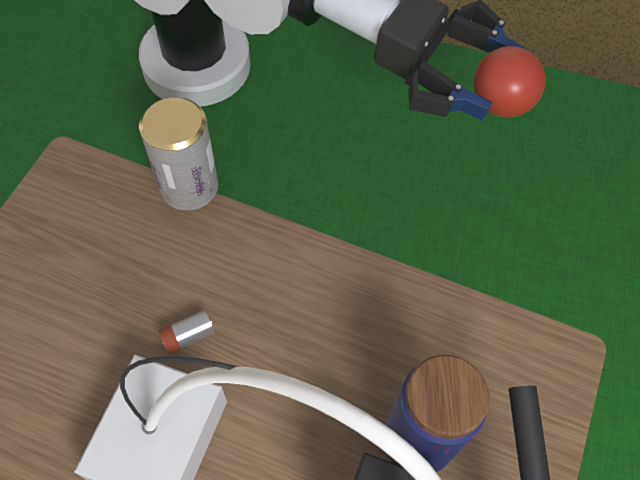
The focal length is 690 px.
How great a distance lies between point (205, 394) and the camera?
622 mm

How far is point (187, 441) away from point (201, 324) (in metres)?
0.124

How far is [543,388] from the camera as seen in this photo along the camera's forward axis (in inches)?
27.13

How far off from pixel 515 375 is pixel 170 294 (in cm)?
36.2

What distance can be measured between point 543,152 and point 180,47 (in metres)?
0.443

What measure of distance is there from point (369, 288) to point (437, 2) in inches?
11.56

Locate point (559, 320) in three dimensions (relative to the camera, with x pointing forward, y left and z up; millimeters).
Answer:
(725, -250, -84)

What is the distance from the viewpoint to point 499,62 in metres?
0.626

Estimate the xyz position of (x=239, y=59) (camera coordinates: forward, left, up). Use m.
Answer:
(0.842, 0.097, 0.219)

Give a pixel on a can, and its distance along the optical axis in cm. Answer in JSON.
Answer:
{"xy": [180, 152], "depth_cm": 67.9}

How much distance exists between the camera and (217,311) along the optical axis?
2.364 ft

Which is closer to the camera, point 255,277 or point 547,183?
point 255,277

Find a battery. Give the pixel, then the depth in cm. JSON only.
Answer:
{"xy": [186, 331], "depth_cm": 68.3}

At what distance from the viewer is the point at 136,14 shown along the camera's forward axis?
3.024ft

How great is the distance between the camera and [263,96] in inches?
33.85

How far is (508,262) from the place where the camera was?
29.78 inches

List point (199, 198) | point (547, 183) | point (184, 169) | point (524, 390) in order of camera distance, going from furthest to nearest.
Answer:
point (547, 183), point (199, 198), point (184, 169), point (524, 390)

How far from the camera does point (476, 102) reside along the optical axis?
0.634 metres
